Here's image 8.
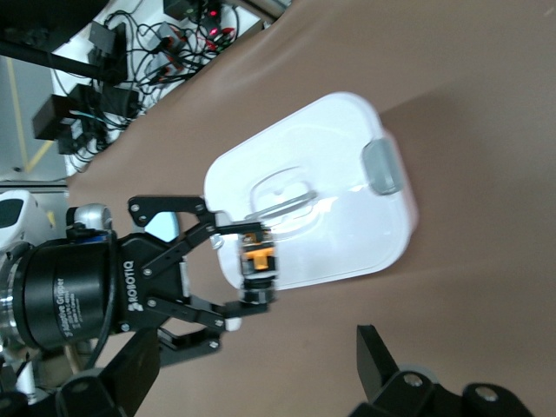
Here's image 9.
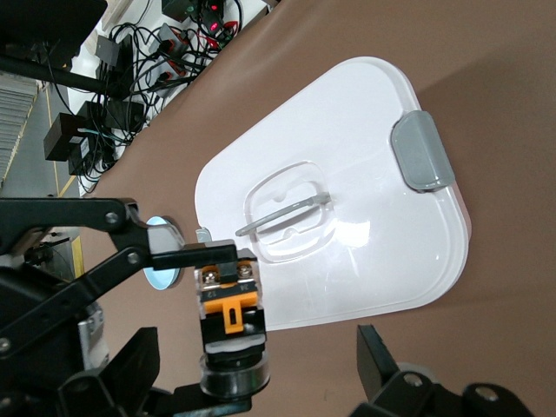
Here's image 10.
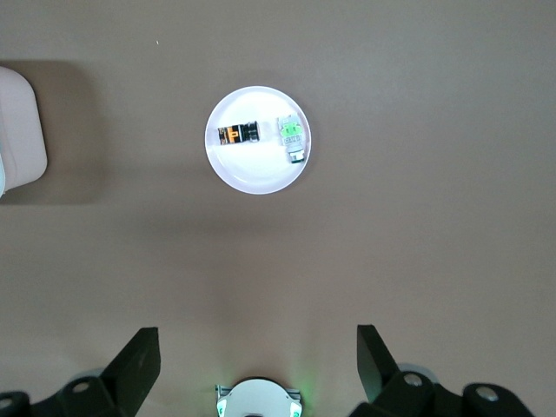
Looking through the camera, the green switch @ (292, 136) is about 56.4 cm away.
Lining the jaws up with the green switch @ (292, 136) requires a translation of 3.5 cm to the right and 13.5 cm up.
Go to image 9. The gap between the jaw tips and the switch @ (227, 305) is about 2.0 cm.
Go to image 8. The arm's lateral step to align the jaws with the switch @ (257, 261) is 0.7 cm to the left.
